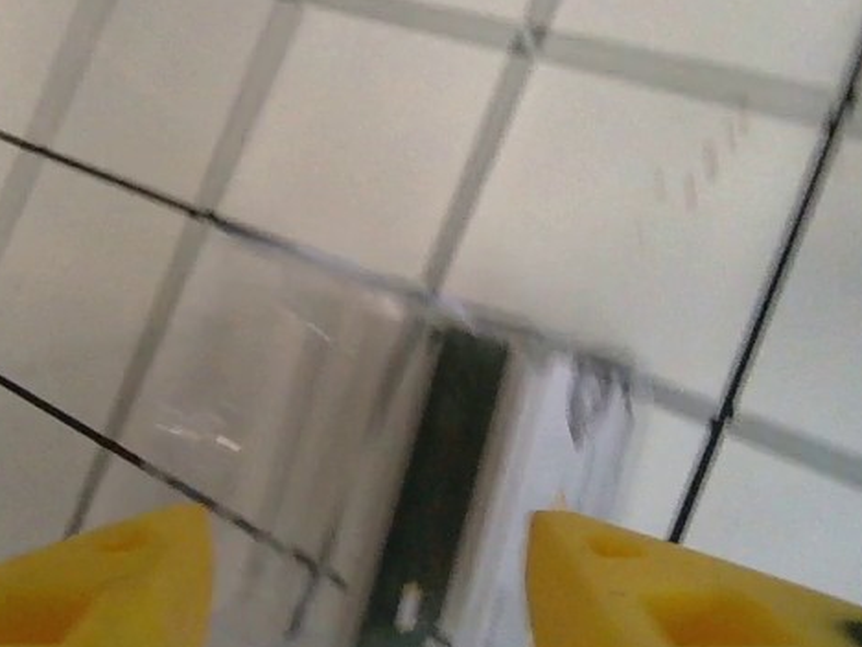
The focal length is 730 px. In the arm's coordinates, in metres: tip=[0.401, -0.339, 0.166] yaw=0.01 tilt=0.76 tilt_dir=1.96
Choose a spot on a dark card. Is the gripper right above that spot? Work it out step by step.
Dark card: at (455, 461)
Where the gripper would land: (497, 501)
Error right in the image ≈ -0.009 m
Error up in the image ≈ 0.010 m
Image right, in the arm's axes = (cos(yaw), sin(yaw)) = (cos(0.01), sin(0.01)) = (1.000, 0.010)
Image up, in the arm's axes = (-sin(yaw), cos(yaw)) = (-0.010, 1.000)
Move = error right × image right + error up × image up = -0.009 × (1.000, 0.010) + 0.010 × (-0.010, 1.000) = (-0.009, 0.010) m
New position = tip + move = (0.401, -0.339) + (-0.009, 0.010) = (0.392, -0.329) m
Distance to move = √((-0.009)² + 0.010²) = 0.013 m
Lined up (within 0.02 m)? 0.013 < 0.02, so yes
